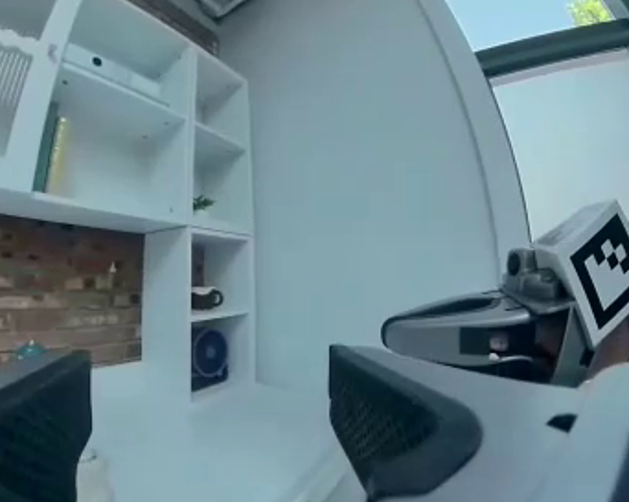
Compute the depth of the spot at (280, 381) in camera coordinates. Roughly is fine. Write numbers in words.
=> one hundred six centimetres
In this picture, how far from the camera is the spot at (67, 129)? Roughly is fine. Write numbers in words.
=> forty-six centimetres
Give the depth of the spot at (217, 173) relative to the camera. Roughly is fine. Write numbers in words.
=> one hundred four centimetres
